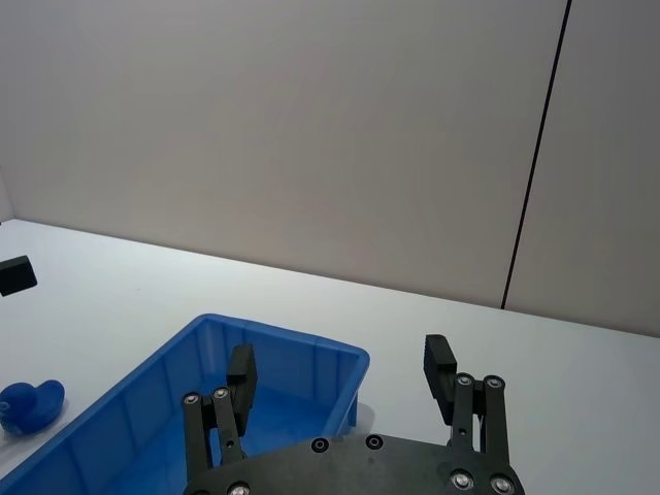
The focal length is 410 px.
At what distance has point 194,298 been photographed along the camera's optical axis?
1.884 ft

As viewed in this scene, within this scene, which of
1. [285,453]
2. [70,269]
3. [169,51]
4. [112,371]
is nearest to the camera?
[285,453]

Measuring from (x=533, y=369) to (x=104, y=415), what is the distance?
41.9 cm

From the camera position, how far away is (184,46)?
1.918 feet

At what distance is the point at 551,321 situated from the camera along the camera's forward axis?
0.531m

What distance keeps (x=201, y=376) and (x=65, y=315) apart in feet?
0.841

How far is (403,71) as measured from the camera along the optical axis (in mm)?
497

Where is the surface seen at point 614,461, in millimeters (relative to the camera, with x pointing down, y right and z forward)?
(181, 242, 341)

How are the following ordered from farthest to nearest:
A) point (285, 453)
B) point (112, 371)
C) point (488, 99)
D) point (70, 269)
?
1. point (70, 269)
2. point (488, 99)
3. point (112, 371)
4. point (285, 453)

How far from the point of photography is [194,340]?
39.1 centimetres

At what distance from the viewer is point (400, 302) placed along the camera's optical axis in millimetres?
570

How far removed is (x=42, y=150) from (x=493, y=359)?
32.99 inches

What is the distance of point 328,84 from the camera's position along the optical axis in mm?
534

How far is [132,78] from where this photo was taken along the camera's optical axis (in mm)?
630

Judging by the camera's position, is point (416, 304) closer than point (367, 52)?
No

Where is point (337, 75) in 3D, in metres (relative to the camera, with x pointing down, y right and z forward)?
(-0.224, 0.013, 0.526)

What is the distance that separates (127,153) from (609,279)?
2.437 feet

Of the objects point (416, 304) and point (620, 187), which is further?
point (416, 304)

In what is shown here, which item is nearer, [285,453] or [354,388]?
[285,453]

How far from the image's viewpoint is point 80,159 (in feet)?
2.395

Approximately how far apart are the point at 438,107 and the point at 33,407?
52.2 centimetres

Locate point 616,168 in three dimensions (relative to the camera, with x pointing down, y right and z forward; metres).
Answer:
(-0.089, 0.323, 0.451)

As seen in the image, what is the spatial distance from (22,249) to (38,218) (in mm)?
152
